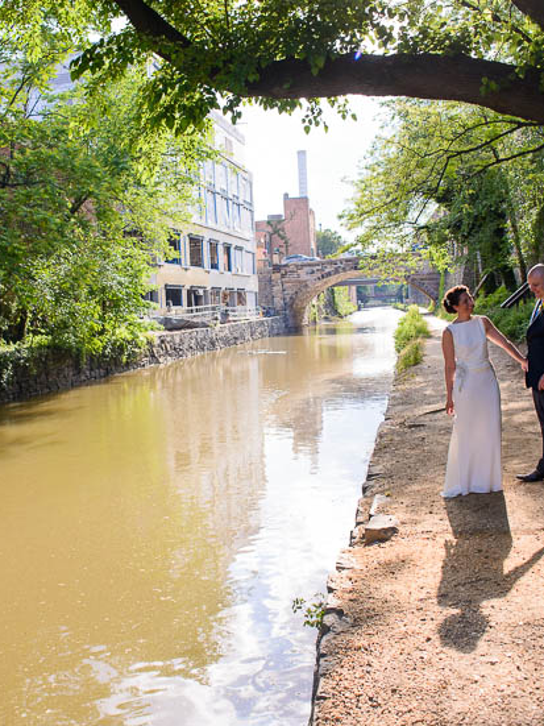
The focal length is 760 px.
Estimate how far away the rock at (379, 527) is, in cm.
534.4
